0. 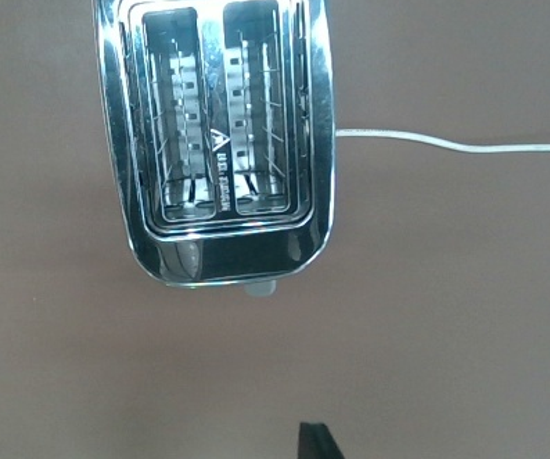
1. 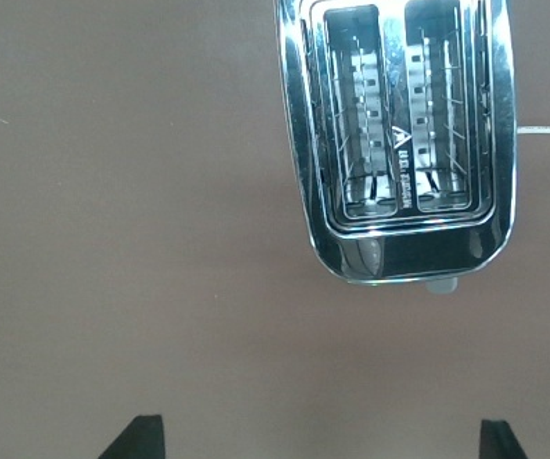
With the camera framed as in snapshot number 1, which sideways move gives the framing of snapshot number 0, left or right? Right.
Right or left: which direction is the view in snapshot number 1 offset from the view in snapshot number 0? Left.
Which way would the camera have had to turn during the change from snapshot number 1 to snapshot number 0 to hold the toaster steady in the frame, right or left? Left.
